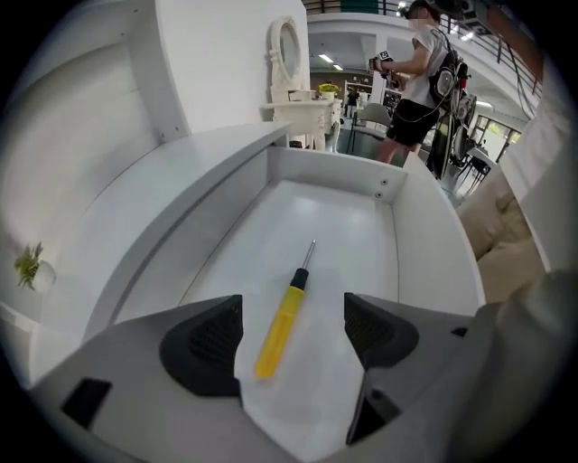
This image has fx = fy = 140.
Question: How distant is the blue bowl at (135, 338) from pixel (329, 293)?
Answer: blue bowl not visible

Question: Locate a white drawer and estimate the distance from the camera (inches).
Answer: (330, 173), 9.9 inches

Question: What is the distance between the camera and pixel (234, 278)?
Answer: about 6.6 inches

